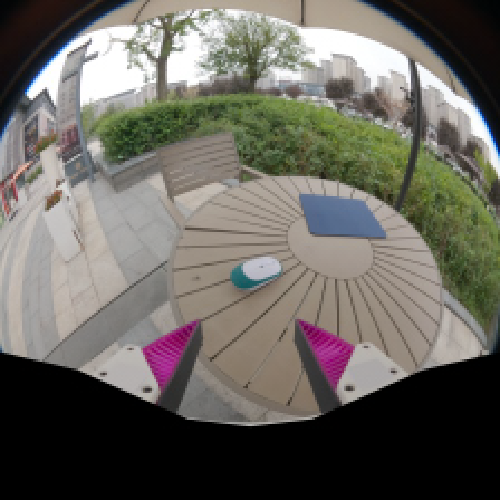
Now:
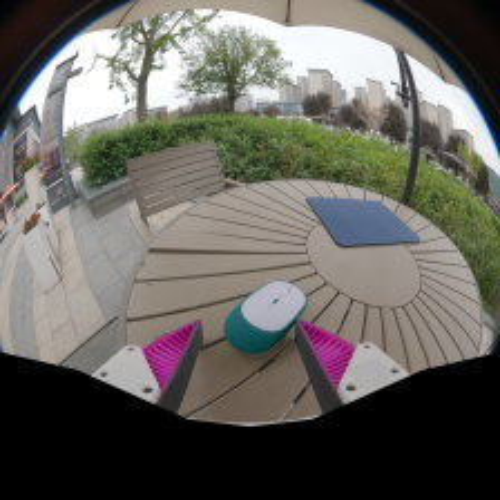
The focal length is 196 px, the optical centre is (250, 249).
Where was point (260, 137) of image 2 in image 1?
[278, 121]
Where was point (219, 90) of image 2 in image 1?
[240, 70]
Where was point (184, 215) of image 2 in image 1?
[208, 203]
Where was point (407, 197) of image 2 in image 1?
[402, 196]
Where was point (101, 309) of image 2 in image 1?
[124, 274]
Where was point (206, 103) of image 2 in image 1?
[227, 79]
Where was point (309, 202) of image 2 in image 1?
[300, 198]
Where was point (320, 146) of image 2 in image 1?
[334, 135]
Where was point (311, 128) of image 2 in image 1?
[328, 116]
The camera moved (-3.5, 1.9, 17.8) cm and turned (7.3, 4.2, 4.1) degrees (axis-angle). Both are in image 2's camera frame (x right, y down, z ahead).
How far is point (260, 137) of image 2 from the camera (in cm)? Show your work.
In image 1: (278, 121)
Lens distortion: too large to triangulate
Depth by eye ≈ 233.3 cm
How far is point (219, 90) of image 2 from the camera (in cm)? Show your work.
In image 1: (240, 70)
Lens distortion: too large to triangulate
Depth by eye ≈ 411.1 cm
